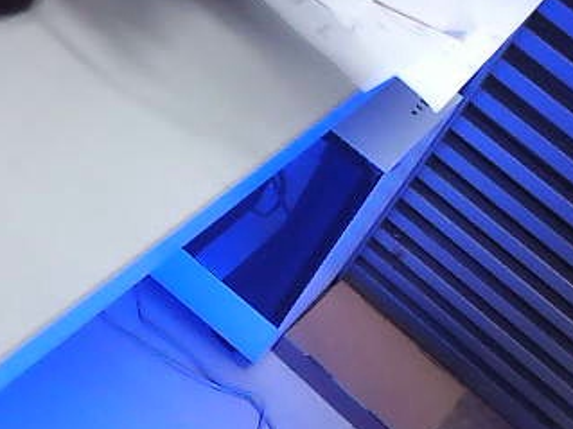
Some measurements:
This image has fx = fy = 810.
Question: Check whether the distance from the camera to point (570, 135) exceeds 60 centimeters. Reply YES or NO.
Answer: YES

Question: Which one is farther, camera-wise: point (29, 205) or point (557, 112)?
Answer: point (557, 112)

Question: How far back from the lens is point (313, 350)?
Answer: about 119.4 centimeters

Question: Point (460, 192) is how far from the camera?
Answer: about 111.5 centimeters

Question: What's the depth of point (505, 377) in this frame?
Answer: about 124.8 centimeters

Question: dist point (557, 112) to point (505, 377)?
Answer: about 45.7 centimeters

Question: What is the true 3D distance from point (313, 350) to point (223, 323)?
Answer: about 15.0 centimeters

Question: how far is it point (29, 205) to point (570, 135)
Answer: about 80.6 centimeters

